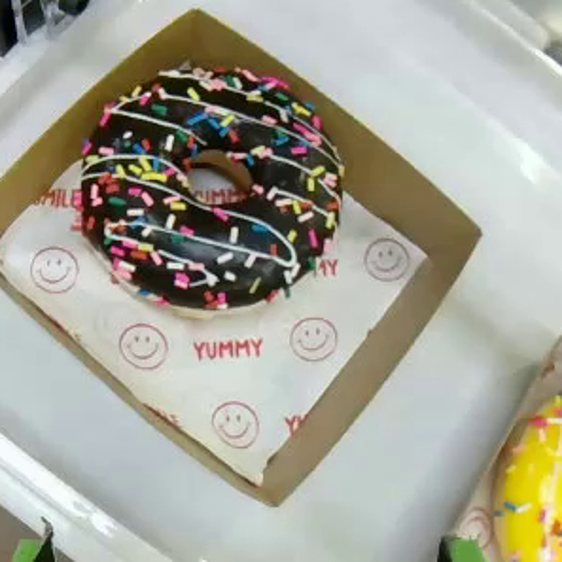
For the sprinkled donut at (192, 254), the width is 89 mm.
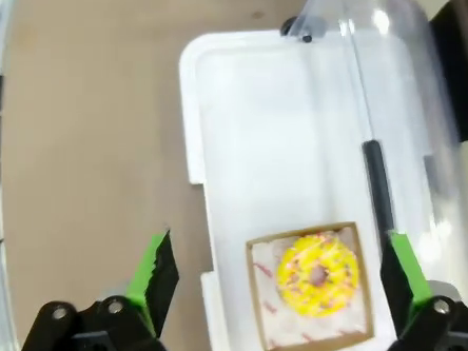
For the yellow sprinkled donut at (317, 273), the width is 90 mm.
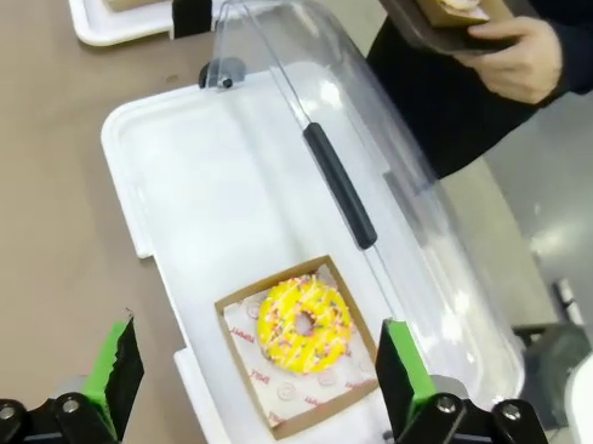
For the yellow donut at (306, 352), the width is 91 mm.
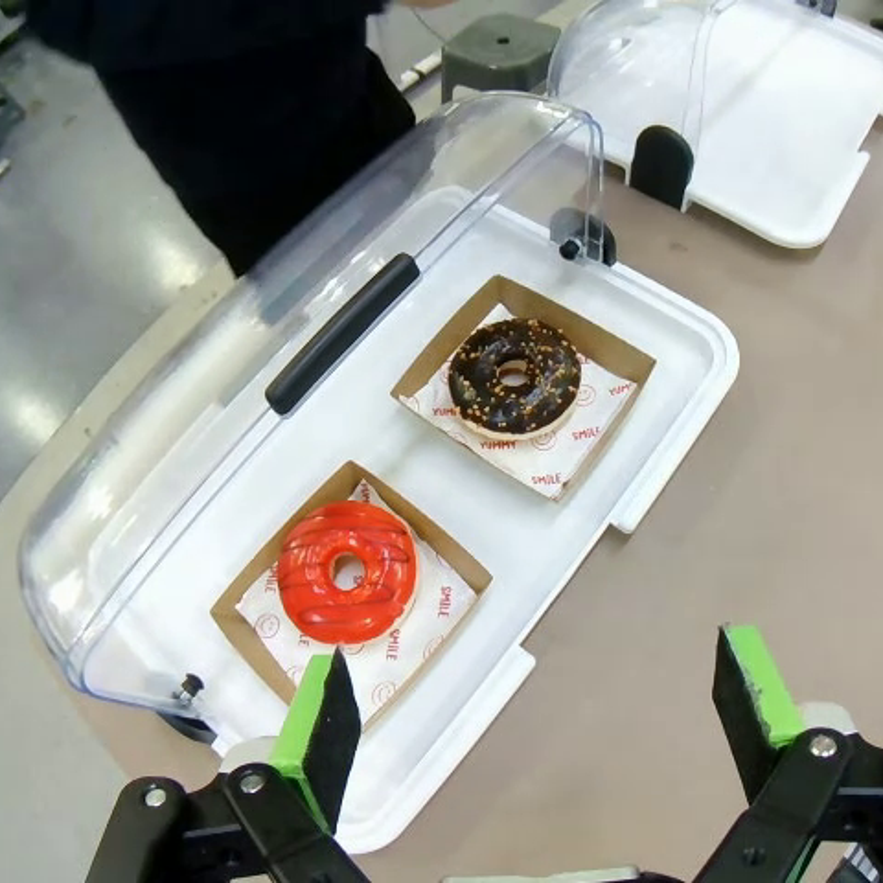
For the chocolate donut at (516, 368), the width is 90 mm.
